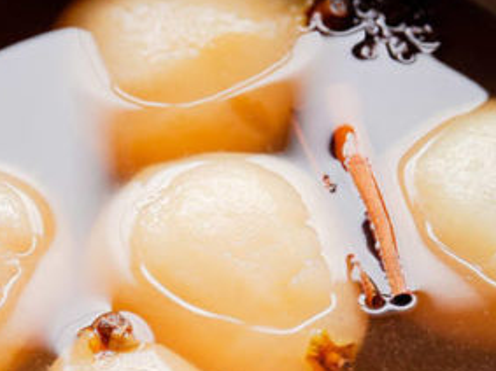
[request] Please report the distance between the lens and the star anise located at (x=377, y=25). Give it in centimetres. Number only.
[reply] 71.2
